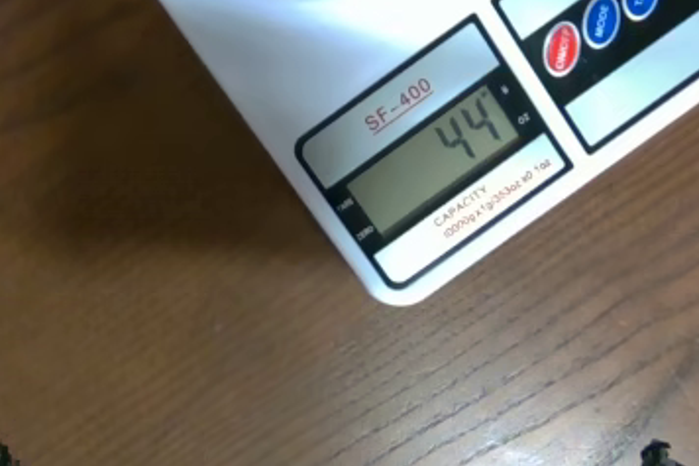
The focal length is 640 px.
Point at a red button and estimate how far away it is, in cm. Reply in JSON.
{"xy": [562, 44], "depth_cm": 19.1}
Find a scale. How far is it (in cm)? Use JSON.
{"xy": [454, 56], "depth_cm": 19.0}
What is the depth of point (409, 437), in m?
0.22
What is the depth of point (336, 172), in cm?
19.3
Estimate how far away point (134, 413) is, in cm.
21.7
